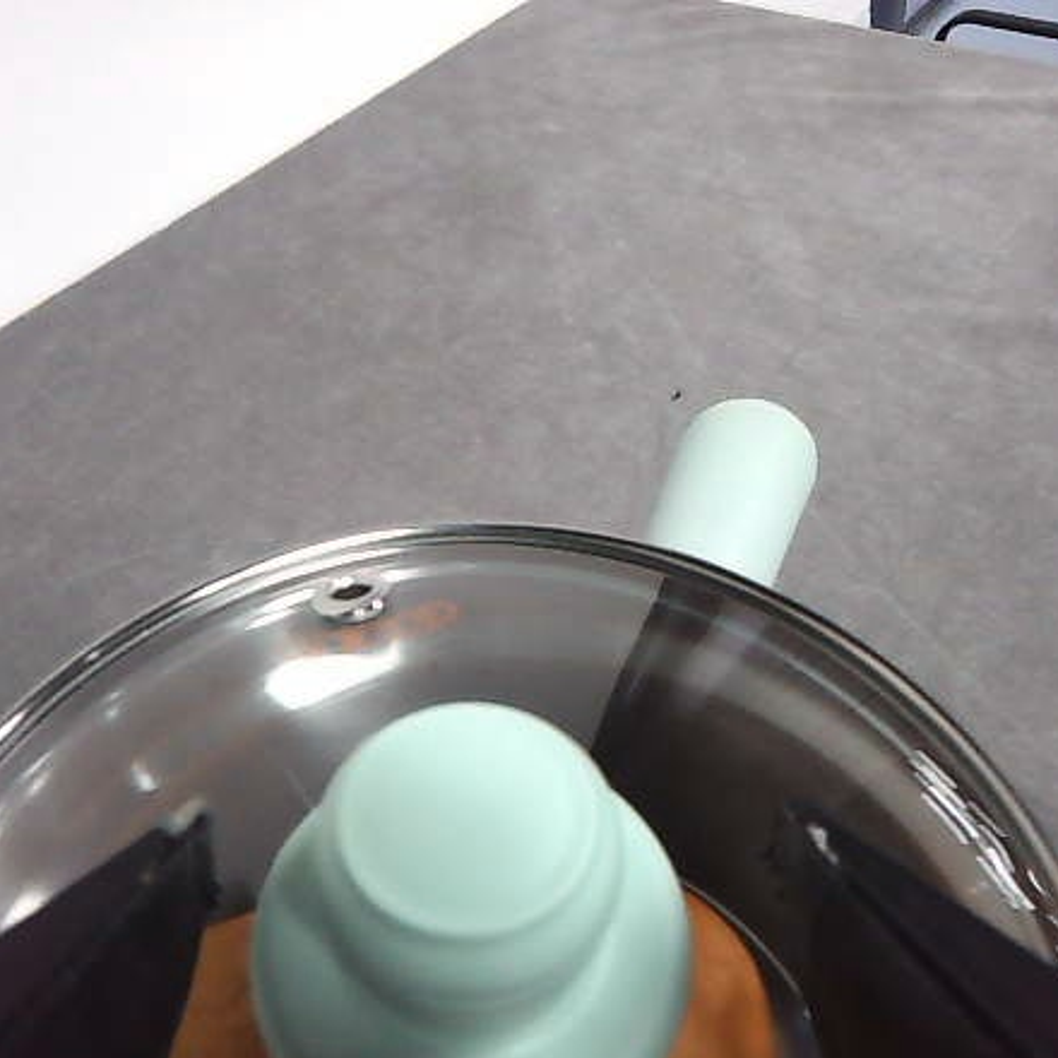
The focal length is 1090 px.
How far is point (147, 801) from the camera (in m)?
0.175
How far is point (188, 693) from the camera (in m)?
0.184
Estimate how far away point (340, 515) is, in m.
0.407
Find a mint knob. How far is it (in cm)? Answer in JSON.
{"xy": [474, 926], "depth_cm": 10.4}
